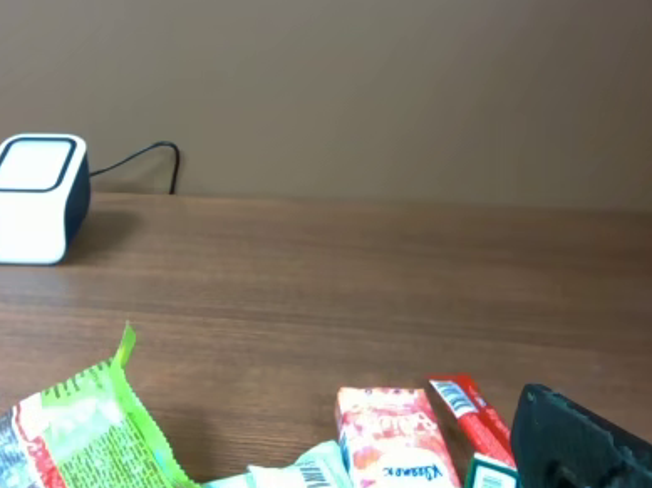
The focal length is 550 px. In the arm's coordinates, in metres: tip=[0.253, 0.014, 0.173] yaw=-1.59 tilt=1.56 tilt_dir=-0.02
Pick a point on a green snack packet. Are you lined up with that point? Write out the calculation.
Green snack packet: pixel (79, 460)
Where the gripper would land if lowered vertically: below the image
Error right in the image ≈ -0.075 m
Error up in the image ≈ 0.100 m
Image right, in the arm's axes = (cos(yaw), sin(yaw)) = (cos(-1.59), sin(-1.59)) = (-0.019, -1.000)
Image up, in the arm's axes = (-sin(yaw), cos(yaw)) = (1.000, -0.019)
Move = error right × image right + error up × image up = -0.075 × (-0.019, -1.000) + 0.100 × (1.000, -0.019) = (0.101, 0.073) m
Target = tip + move = (0.253, 0.014) + (0.101, 0.073) = (0.354, 0.087) m
Length of the move = √(0.101² + 0.073²) = 0.125 m
Lined up (within 0.02 m)? 0.125 ≥ 0.02, so no
